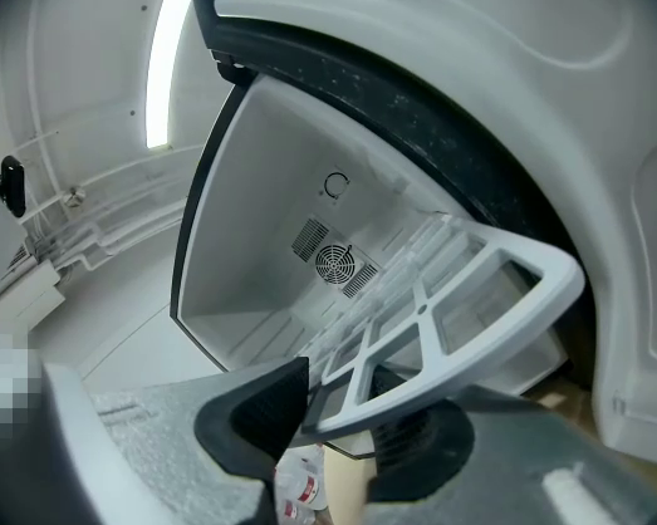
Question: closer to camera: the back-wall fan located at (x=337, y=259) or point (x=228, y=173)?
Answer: point (x=228, y=173)

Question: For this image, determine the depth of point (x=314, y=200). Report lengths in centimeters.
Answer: 35.7 cm

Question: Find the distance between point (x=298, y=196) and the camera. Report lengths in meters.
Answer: 0.360 m

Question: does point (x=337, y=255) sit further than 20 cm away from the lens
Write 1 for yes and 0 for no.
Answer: 1

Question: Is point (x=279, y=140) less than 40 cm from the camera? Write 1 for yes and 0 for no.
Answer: 1

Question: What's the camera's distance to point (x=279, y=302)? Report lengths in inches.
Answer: 17.8 in

